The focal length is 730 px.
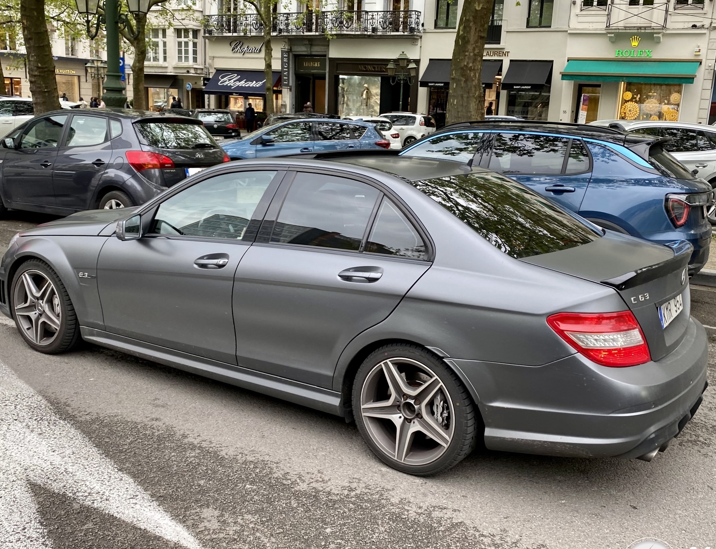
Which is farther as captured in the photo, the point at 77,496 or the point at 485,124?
the point at 485,124

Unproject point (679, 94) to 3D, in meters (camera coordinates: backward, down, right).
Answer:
(-30.98, -7.65, 13.64)

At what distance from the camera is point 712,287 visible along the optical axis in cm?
815

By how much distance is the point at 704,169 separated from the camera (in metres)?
12.7

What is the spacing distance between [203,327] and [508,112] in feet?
107

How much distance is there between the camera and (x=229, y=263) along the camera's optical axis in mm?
4158

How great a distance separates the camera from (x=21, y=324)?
5326mm

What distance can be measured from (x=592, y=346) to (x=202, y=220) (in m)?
2.48

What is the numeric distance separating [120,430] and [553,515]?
234 centimetres

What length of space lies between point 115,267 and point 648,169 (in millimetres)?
4774

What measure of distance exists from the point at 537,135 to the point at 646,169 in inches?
43.2

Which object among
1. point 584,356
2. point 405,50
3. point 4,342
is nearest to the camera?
point 584,356

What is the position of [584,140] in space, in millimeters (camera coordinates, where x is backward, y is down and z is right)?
(-6985, -1282, 2166)

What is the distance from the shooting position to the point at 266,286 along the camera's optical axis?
13.0 ft

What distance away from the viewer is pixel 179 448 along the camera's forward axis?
383cm

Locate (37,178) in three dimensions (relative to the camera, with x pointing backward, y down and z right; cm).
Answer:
(-971, -128, -428)

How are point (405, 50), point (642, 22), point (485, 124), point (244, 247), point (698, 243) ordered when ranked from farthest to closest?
point (405, 50)
point (642, 22)
point (485, 124)
point (698, 243)
point (244, 247)

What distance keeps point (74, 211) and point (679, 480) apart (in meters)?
8.30

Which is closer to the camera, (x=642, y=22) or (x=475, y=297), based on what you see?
(x=475, y=297)

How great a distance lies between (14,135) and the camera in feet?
33.2

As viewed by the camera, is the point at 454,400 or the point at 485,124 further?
the point at 485,124

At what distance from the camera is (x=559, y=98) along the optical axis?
33145 millimetres

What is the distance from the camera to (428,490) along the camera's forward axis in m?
3.45
